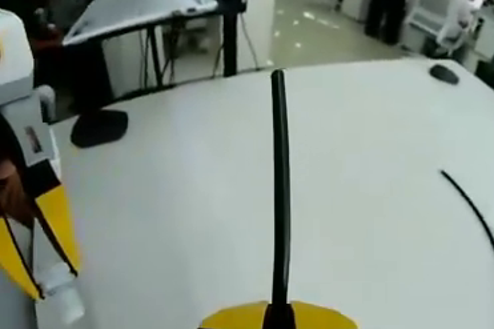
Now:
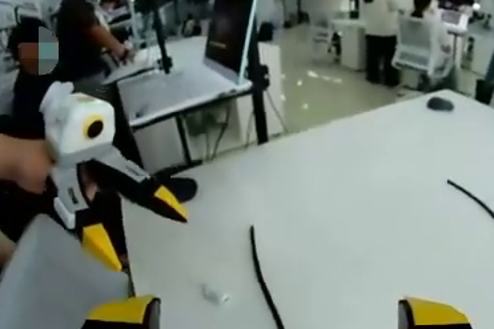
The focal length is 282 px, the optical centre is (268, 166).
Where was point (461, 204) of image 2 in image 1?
[453, 204]
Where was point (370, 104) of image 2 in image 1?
[365, 56]
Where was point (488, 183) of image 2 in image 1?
[486, 183]
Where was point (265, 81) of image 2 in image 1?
[241, 6]
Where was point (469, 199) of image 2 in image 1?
[463, 201]
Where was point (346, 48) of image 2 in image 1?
out of view
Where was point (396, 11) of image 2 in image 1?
out of view
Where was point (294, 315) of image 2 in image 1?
hidden
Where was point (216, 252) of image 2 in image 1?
[129, 216]
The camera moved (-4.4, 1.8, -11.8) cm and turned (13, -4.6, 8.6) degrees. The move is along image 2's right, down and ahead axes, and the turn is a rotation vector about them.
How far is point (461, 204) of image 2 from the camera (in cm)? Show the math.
In image 1: (453, 204)
Lens distortion: too large to triangulate
Depth by eye ≈ 42.4 cm
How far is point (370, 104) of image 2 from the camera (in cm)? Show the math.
In image 1: (365, 56)
Lens distortion: too large to triangulate
Depth by eye ≈ 287.7 cm
